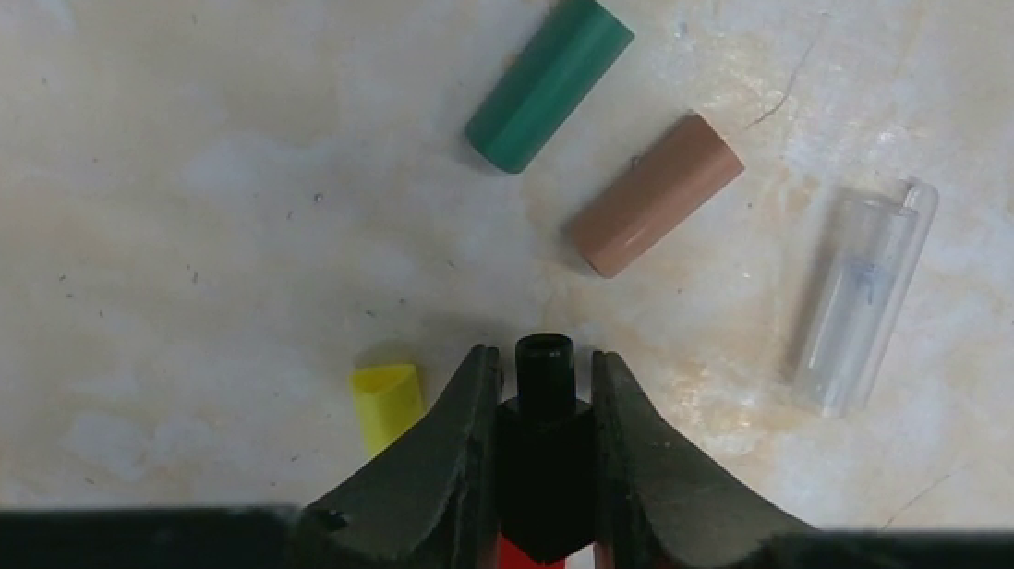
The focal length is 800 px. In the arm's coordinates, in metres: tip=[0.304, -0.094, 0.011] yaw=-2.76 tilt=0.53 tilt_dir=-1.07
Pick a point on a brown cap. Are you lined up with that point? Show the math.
Brown cap: pixel (686, 169)
Going straight down, the gripper lands at: (550, 374)
Offset right in the picture: about 0.022 m
Offset up in the picture: about 0.040 m
Picture right, in the arm's axes = (cos(yaw), sin(yaw)) = (cos(-2.76), sin(-2.76)) = (-0.928, -0.372)
Picture up, in the arm's axes = (-sin(yaw), cos(yaw)) = (0.372, -0.928)
Move = offset right * picture right + offset up * picture up = 0.022 * (-0.928, -0.372) + 0.040 * (0.372, -0.928) = (-0.006, -0.045) m
New position = tip + move = (0.304, -0.094) + (-0.006, -0.045) = (0.298, -0.139) m
Distance to move = sqrt((-0.006)^2 + (-0.045)^2) = 0.045 m
Lined up (within 0.02 m)? 0.045 >= 0.02, so no
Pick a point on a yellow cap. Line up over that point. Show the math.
Yellow cap: pixel (388, 396)
Going straight down, the gripper lands at: (550, 374)
Offset right in the picture: about -0.030 m
Offset up in the picture: about -0.003 m
Picture right, in the arm's axes = (cos(yaw), sin(yaw)) = (cos(-2.76), sin(-2.76)) = (-0.928, -0.372)
Picture up, in the arm's axes = (-sin(yaw), cos(yaw)) = (0.372, -0.928)
Move = offset right * picture right + offset up * picture up = -0.030 * (-0.928, -0.372) + (-0.003) * (0.372, -0.928) = (0.027, 0.014) m
New position = tip + move = (0.304, -0.094) + (0.027, 0.014) = (0.331, -0.080) m
Distance to move = sqrt(0.027^2 + 0.014^2) = 0.030 m
Lined up to begin with (within 0.02 m)? 0.030 >= 0.02, so no
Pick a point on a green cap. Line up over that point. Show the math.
Green cap: pixel (584, 39)
Going straight down, the gripper lands at: (550, 374)
Offset right in the picture: about 0.006 m
Offset up in the picture: about 0.060 m
Picture right, in the arm's axes = (cos(yaw), sin(yaw)) = (cos(-2.76), sin(-2.76)) = (-0.928, -0.372)
Picture up, in the arm's axes = (-sin(yaw), cos(yaw)) = (0.372, -0.928)
Move = offset right * picture right + offset up * picture up = 0.006 * (-0.928, -0.372) + 0.060 * (0.372, -0.928) = (0.017, -0.058) m
New position = tip + move = (0.304, -0.094) + (0.017, -0.058) = (0.321, -0.152) m
Distance to move = sqrt(0.017^2 + (-0.058)^2) = 0.060 m
Lined up to begin with (within 0.02 m)? 0.060 >= 0.02, so no
